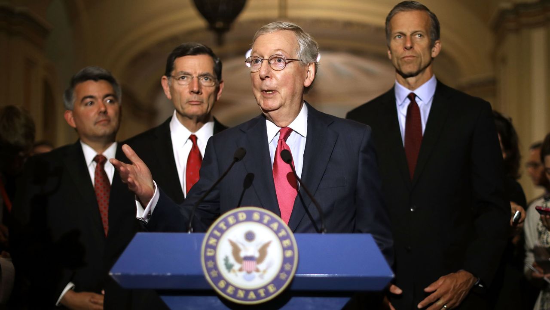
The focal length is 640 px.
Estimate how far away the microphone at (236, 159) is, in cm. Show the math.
Edges: (243, 148), (186, 230)
Physical size across the view ≈ 28.5 cm
Size in the image = √((243 − 186)² + (230 − 148)²) = 100 px
Depth = focal length × physical size / size in the image = 640 × 28.5 / 100 = 182.4 cm
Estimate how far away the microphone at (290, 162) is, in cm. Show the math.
Edges: (282, 149), (325, 230)
Physical size across the view ≈ 25.8 cm
Size in the image = √((325 − 282)² + (230 − 149)²) = 92 px
Depth = focal length × physical size / size in the image = 640 × 25.8 / 92 = 179.5 cm
